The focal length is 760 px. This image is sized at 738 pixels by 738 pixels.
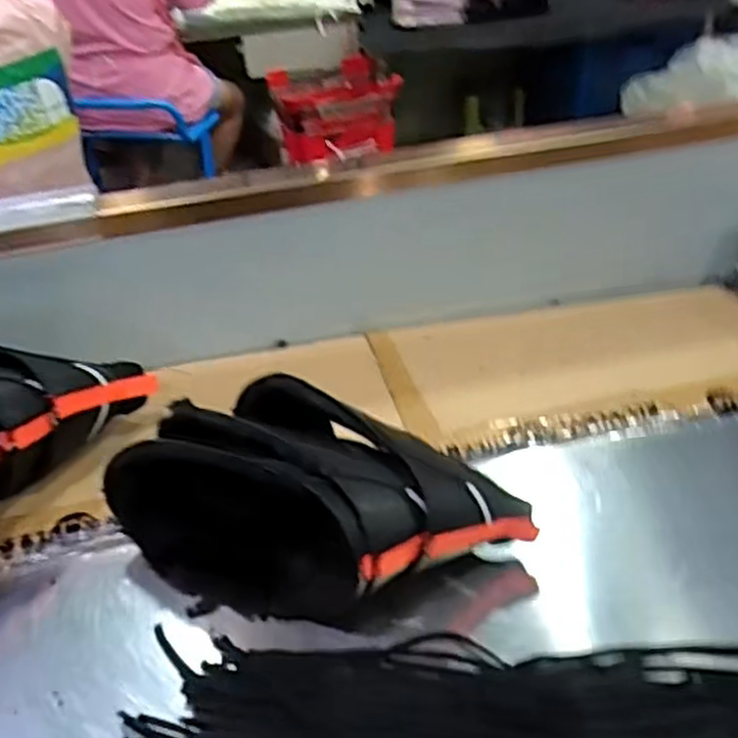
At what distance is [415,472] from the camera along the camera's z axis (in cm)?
51.3

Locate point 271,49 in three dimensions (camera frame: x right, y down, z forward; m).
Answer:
(-0.279, -0.913, 2.160)

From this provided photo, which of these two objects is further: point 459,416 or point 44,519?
point 459,416

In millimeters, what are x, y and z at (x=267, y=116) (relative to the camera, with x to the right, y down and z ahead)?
(-309, -767, 2293)

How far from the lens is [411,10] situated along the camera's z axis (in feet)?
7.048

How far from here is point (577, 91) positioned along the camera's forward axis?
2.339m

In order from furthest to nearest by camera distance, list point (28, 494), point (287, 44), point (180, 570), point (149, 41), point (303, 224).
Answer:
point (287, 44), point (149, 41), point (303, 224), point (28, 494), point (180, 570)

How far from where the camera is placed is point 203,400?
0.703m

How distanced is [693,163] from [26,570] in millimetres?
761

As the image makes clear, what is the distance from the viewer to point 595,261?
86.3 cm

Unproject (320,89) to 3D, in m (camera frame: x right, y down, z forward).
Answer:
(-0.137, -0.789, 2.133)

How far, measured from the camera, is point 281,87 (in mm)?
2147

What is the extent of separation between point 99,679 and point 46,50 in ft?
4.036

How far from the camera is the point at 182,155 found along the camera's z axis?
2385 millimetres

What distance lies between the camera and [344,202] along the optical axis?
2.711 feet

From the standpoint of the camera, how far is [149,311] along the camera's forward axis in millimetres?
819

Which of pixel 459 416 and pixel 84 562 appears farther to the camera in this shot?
pixel 459 416

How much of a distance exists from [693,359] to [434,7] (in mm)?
1732

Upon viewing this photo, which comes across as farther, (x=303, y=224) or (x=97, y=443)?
(x=303, y=224)

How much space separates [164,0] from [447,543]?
1.800 m

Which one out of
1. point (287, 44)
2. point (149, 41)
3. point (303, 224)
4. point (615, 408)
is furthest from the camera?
point (287, 44)

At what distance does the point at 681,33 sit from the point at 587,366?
1784mm

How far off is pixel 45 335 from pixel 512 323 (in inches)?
19.35
